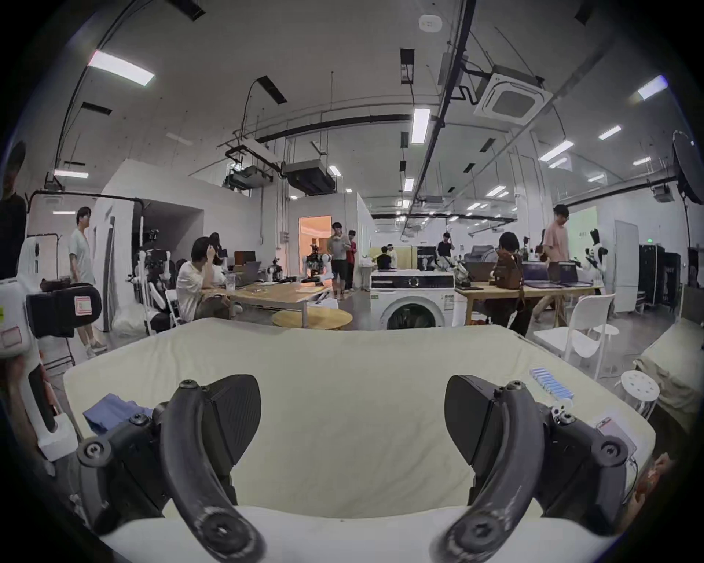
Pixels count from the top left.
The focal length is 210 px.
Point <443, 264> is at a depth of 160 cm.
The distance between the lens and point <396, 221> is 755 cm.
Of point <485, 267> and point <249, 150>, the more distant from the viewpoint is point <249, 150>.
The scene depth at point <305, 187> is 571 cm.
Seen from the camera, point <191, 323> lies at a depth of 113 cm.
From the look of it, point <450, 324> is 135 cm from the camera.
